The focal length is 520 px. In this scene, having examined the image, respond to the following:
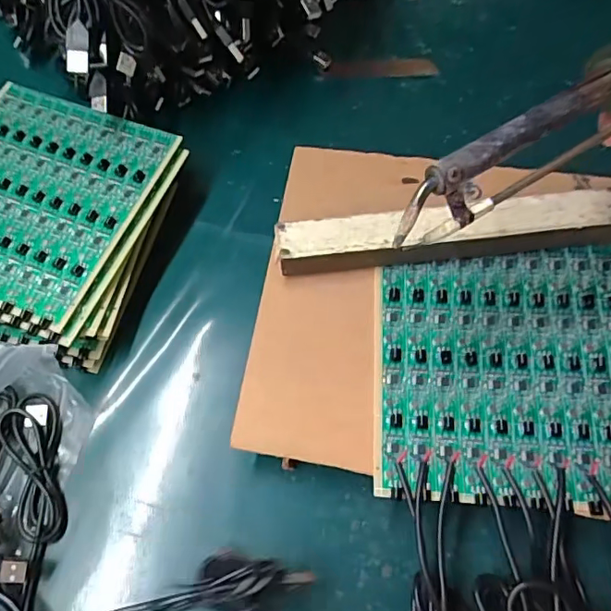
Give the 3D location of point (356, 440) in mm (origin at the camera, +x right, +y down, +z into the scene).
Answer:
(26, 71, 265)

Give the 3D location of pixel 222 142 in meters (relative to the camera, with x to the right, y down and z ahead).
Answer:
(-0.064, -0.122, 0.406)

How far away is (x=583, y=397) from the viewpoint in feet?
0.90

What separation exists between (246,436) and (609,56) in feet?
0.76

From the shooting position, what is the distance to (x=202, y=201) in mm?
382

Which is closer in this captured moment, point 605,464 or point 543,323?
point 605,464

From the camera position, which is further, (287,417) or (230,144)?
(230,144)

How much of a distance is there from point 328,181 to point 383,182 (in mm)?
35

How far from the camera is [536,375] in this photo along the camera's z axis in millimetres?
281

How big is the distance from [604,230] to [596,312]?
0.05 m

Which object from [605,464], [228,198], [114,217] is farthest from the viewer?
[228,198]

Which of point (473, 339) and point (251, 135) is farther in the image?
point (251, 135)

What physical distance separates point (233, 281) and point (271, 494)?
0.14m

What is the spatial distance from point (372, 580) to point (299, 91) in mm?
364

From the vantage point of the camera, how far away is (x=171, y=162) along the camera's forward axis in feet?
1.15

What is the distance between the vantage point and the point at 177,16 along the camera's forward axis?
13.93 inches

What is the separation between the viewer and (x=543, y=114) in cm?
21.8

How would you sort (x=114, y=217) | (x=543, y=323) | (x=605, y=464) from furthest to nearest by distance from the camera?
(x=114, y=217), (x=543, y=323), (x=605, y=464)

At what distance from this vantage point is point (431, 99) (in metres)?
0.43

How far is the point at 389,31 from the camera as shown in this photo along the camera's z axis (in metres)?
0.47

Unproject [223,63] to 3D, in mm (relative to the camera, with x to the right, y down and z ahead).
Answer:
(-65, -186, 419)

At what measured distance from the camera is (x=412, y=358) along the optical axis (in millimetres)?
286

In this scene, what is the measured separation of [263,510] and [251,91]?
326 millimetres
